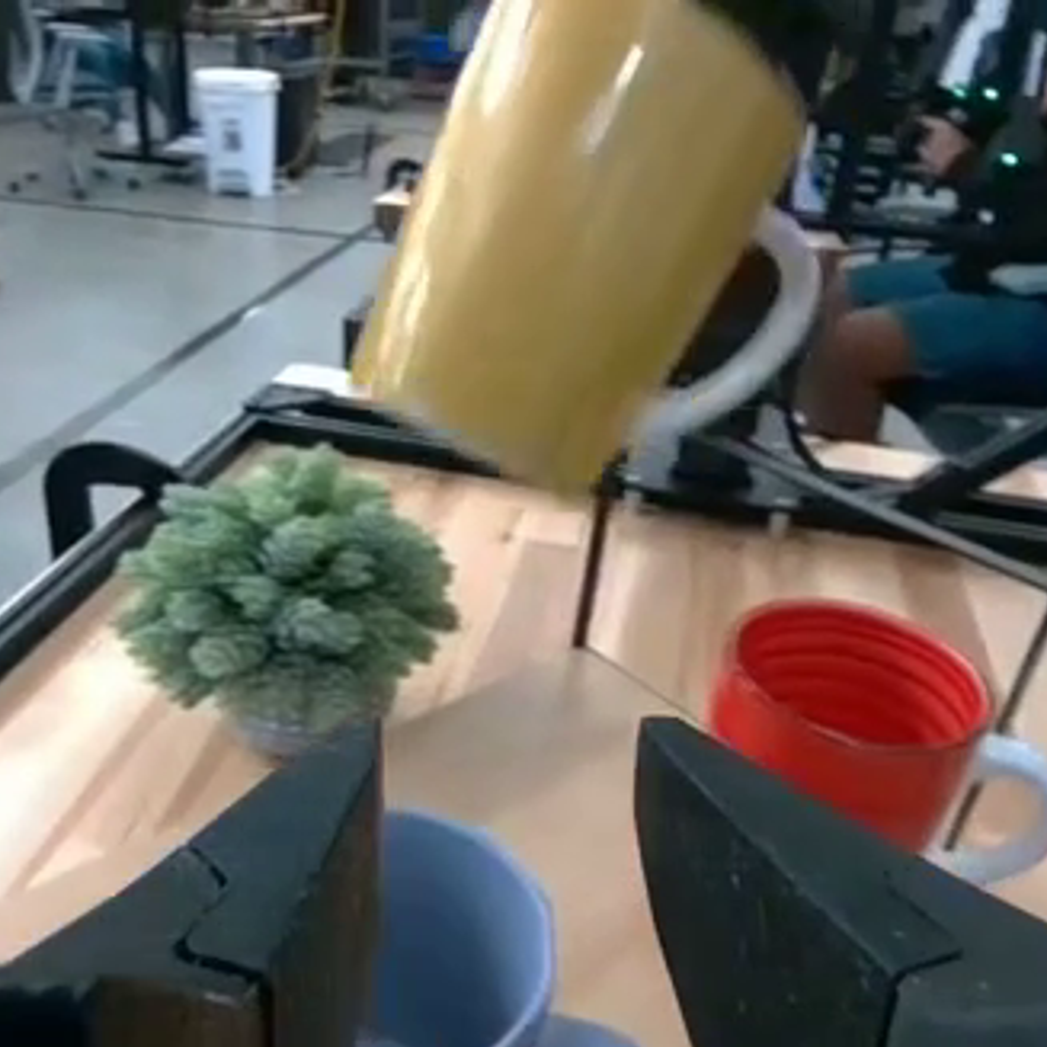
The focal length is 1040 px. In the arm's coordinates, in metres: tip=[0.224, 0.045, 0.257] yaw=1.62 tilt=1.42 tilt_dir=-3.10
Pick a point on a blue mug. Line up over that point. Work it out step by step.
Blue mug: at (456, 894)
Spot straight below the gripper: below the image
Offset right in the image ~ 0.002 m
Offset up in the image ~ 0.126 m
Image right, in the arm's axes = (cos(yaw), sin(yaw)) = (cos(1.62), sin(1.62)) = (-0.049, 0.999)
Image up, in the arm's axes = (-sin(yaw), cos(yaw)) = (-0.999, -0.049)
Move = offset right * image right + offset up * image up = 0.002 * (-0.049, 0.999) + 0.126 * (-0.999, -0.049) = (-0.126, -0.004) m
Target = tip + move = (0.224, 0.045) + (-0.126, -0.004) = (0.098, 0.041) m
Length of the move = sqrt((-0.126)**2 + (-0.004)**2) = 0.126 m
Lined up before the move (within 0.02 m)? 0.126 >= 0.02, so no
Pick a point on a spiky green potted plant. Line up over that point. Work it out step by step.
Spiky green potted plant: at (283, 619)
Spot straight below the gripper: below the image
Offset right in the image ~ -0.068 m
Offset up in the image ~ 0.295 m
Image right, in the arm's axes = (cos(yaw), sin(yaw)) = (cos(1.62), sin(1.62)) = (-0.049, 0.999)
Image up, in the arm's axes = (-sin(yaw), cos(yaw)) = (-0.999, -0.049)
Move = offset right * image right + offset up * image up = -0.068 * (-0.049, 0.999) + 0.295 * (-0.999, -0.049) = (-0.291, -0.082) m
Target = tip + move = (0.224, 0.045) + (-0.291, -0.082) = (-0.067, -0.037) m
Length of the move = sqrt((-0.291)**2 + (-0.082)**2) = 0.302 m
Lined up before the move (within 0.02 m)? 0.302 >= 0.02, so no
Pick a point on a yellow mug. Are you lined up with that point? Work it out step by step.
Yellow mug: at (625, 126)
Spot straight below the gripper: below the image
Offset right in the image ~ 0.034 m
Offset up in the image ~ 0.179 m
Image right, in the arm's axes = (cos(yaw), sin(yaw)) = (cos(1.62), sin(1.62)) = (-0.049, 0.999)
Image up, in the arm's axes = (-sin(yaw), cos(yaw)) = (-0.999, -0.049)
Move = offset right * image right + offset up * image up = 0.034 * (-0.049, 0.999) + 0.179 * (-0.999, -0.049) = (-0.180, 0.025) m
Target = tip + move = (0.224, 0.045) + (-0.180, 0.025) = (0.044, 0.070) m
Length of the move = sqrt((-0.180)**2 + 0.025**2) = 0.182 m
Lined up (within 0.02 m)? 0.182 >= 0.02, so no
